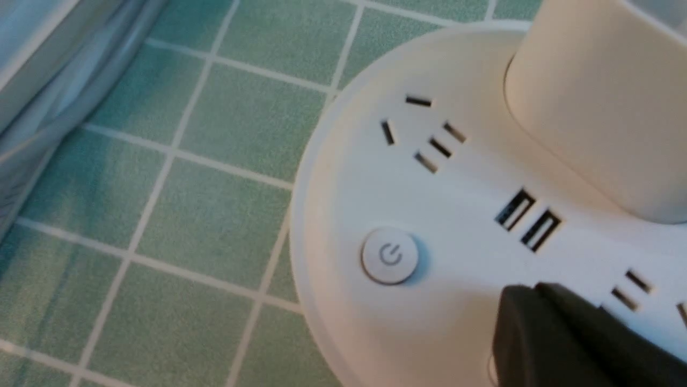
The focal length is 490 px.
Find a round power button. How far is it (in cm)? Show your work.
Location: (389, 248)
Endpoints: (390, 227), (390, 284)
Size in pixels = 284 - 227 = 57 px
Physical size ≈ 1.5 cm
Distance = focal length * physical size / size in pixels = 490 * 1.5 / 57 = 12.9 cm
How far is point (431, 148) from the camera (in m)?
0.140
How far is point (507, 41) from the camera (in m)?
0.149
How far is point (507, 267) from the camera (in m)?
0.131
